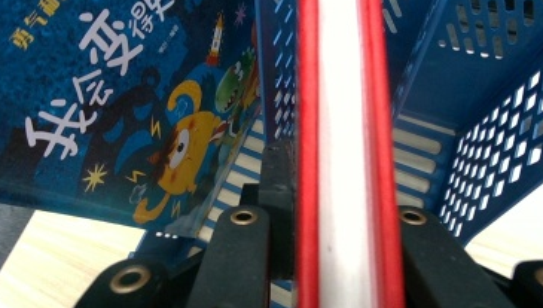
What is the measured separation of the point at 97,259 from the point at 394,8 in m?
0.405

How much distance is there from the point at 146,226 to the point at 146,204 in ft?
0.085

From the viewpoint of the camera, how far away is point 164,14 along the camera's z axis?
0.655 ft

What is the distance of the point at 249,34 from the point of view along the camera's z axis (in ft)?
1.027

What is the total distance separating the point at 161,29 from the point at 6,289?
384 mm

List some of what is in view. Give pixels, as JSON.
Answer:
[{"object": "red book", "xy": [342, 115]}]

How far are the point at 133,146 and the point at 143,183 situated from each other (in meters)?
0.037

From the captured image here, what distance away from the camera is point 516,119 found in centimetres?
22.5

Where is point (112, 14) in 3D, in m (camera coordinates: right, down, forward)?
(-0.082, -0.072, 0.166)

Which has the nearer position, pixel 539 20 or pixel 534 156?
pixel 534 156

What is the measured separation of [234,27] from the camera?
283 millimetres

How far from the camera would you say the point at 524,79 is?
232mm

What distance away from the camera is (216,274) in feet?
0.190

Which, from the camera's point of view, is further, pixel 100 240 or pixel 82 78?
pixel 100 240

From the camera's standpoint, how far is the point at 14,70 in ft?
0.436

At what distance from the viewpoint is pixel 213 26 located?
254mm

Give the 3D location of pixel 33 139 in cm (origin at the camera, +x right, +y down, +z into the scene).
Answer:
(-11.0, -0.7, 15.1)

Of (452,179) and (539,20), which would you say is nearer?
(539,20)
